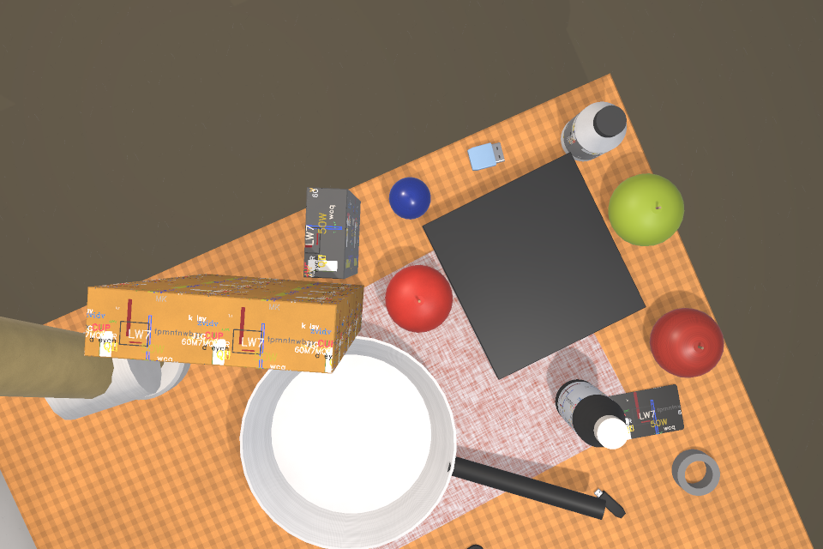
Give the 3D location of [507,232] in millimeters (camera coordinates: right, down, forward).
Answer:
(107, -47, 816)

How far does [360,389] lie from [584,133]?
1.237 ft

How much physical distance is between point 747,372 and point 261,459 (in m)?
1.374

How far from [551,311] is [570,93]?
0.825 feet

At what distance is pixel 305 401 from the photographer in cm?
84.4

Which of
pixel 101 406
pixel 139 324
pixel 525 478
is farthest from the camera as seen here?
pixel 525 478

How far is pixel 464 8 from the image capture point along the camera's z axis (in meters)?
1.749

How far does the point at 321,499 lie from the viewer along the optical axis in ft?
2.781

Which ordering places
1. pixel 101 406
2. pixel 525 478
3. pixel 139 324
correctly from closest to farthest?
pixel 139 324, pixel 101 406, pixel 525 478

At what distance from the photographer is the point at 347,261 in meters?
0.702

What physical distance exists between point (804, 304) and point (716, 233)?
0.276 metres

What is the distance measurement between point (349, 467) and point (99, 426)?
0.296m

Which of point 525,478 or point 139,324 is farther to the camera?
point 525,478

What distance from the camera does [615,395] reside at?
2.779 feet

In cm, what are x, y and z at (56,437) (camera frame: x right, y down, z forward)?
(-41.6, 19.1, 85.1)

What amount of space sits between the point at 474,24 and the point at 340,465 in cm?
124.4

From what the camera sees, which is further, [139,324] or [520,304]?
[520,304]

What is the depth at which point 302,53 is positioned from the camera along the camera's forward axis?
1.753 metres

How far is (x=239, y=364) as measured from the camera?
538 mm

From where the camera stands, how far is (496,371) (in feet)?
2.694

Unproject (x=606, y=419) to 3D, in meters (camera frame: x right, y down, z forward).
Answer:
(0.187, 0.139, 0.697)

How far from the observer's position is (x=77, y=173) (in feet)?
5.785
